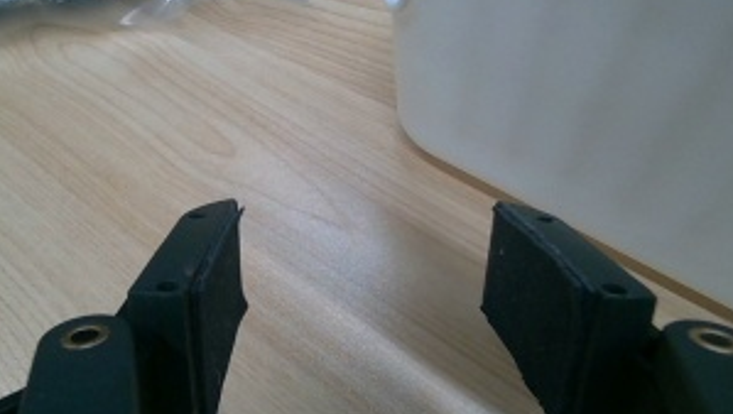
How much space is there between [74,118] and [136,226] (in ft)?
0.192

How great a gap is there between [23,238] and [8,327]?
30mm

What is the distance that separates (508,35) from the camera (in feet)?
0.384

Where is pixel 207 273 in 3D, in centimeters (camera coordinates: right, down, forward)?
(-2.3, 0.9, 7.4)

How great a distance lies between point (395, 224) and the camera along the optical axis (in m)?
0.162

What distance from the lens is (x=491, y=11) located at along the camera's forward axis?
115mm

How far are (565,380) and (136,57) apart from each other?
195 millimetres

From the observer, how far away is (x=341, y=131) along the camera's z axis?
0.183m

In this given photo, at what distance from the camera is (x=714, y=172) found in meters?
0.113

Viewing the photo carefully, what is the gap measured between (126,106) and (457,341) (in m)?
0.142

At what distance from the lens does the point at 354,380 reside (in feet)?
0.439

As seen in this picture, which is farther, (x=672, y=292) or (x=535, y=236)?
(x=672, y=292)

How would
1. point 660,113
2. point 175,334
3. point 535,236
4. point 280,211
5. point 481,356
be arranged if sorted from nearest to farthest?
1. point 175,334
2. point 535,236
3. point 660,113
4. point 481,356
5. point 280,211

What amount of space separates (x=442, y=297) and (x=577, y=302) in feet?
0.238

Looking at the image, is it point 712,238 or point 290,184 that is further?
point 290,184

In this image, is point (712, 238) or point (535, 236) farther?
point (712, 238)

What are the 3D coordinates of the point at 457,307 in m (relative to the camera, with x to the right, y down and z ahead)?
(0.024, 0.027, 0.146)

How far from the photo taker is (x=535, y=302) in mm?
88

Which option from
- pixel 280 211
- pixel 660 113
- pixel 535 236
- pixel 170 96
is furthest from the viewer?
pixel 170 96

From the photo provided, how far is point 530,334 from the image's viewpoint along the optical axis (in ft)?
0.295

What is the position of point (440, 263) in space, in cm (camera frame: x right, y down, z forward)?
(2.0, 1.6, 15.4)

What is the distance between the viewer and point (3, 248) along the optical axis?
0.506ft

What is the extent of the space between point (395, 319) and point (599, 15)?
8.5cm
